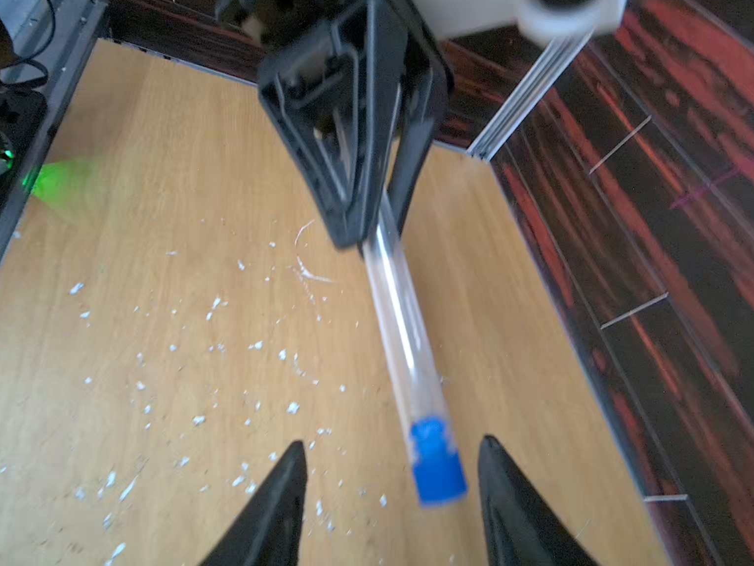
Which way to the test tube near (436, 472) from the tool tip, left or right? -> right
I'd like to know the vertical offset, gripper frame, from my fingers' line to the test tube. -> 0.3 in down
